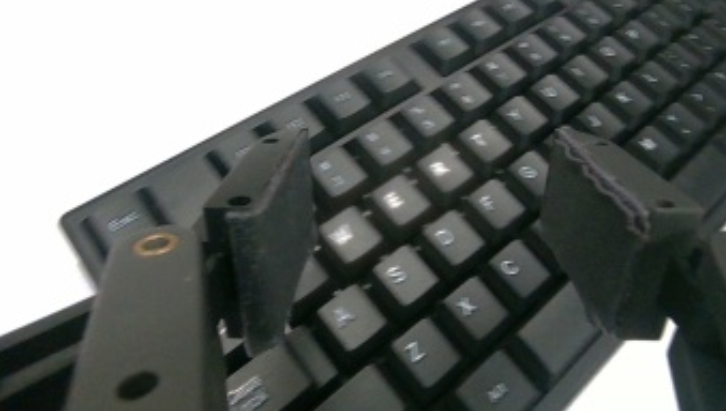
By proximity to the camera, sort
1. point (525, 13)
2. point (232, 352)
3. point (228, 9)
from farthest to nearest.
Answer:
1. point (228, 9)
2. point (525, 13)
3. point (232, 352)

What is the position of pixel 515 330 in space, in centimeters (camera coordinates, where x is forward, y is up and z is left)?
(12.8, -3.5, -4.3)

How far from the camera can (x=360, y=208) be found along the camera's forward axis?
142mm

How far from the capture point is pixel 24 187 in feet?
0.51

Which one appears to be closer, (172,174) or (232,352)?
(232,352)

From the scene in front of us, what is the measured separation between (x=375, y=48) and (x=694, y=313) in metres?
0.16

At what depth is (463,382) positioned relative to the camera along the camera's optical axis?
11.7 centimetres

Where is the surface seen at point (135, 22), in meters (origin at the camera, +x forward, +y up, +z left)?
(0.195, 0.074, 0.092)

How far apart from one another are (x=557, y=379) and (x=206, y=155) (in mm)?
121

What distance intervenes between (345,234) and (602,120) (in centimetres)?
10.2

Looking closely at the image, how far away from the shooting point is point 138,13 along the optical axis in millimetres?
198

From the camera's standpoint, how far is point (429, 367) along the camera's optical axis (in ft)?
0.39

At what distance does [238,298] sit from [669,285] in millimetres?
74

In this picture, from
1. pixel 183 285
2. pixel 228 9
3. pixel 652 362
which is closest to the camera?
pixel 183 285

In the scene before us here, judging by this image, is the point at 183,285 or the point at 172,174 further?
the point at 172,174

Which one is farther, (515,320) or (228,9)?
(228,9)

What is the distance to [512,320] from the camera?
0.13 m

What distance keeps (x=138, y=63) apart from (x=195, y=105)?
0.03 m

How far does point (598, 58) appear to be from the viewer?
176 millimetres

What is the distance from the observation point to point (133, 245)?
3.05 inches

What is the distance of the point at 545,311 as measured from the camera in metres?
0.13

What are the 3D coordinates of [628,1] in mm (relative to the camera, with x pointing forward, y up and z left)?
(193, 89, -115)

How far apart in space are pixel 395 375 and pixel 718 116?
0.16 meters
